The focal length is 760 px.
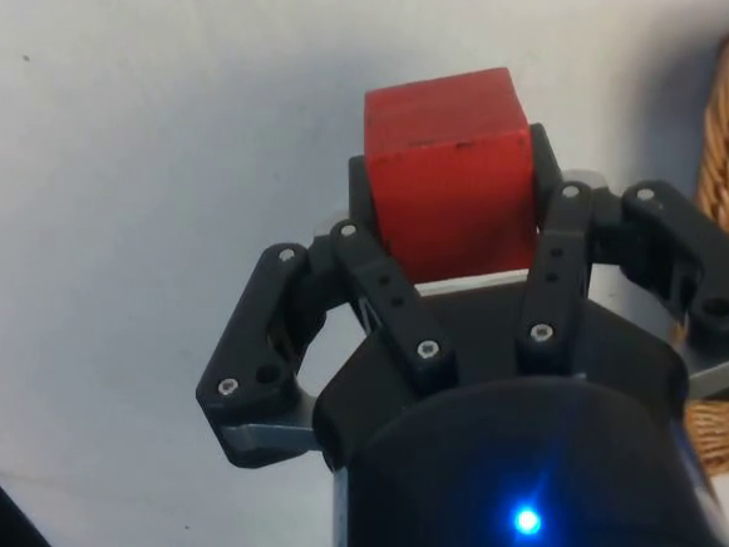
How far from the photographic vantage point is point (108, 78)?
0.363 m

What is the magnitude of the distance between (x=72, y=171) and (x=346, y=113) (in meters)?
0.146

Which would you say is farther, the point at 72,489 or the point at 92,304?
the point at 72,489

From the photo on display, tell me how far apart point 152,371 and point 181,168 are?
0.162 metres

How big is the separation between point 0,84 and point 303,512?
394 mm

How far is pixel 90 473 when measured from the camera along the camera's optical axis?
1.876 ft

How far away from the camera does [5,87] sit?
36.6cm

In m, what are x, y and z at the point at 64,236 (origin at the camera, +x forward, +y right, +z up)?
(0.425, -0.166, 0.020)

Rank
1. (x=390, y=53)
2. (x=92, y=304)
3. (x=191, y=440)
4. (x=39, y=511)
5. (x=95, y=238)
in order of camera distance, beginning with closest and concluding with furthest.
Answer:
1. (x=390, y=53)
2. (x=95, y=238)
3. (x=92, y=304)
4. (x=191, y=440)
5. (x=39, y=511)

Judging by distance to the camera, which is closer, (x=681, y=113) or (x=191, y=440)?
(x=681, y=113)

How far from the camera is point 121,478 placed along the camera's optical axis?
0.576 meters

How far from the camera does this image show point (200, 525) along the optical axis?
620mm

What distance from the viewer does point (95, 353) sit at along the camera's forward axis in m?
0.486

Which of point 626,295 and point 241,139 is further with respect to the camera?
point 626,295

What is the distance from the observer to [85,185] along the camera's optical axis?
0.403m

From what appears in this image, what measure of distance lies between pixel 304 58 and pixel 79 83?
108mm

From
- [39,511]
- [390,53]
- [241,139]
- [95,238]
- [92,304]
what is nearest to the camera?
[390,53]

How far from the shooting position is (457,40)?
1.160 feet

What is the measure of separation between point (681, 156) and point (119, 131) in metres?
0.285

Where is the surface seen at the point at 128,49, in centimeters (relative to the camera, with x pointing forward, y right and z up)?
(35.4, -10.9, 10.3)

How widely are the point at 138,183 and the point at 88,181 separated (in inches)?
1.01

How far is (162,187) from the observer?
404mm

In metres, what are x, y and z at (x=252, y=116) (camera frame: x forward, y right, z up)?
(0.377, -0.055, 0.078)
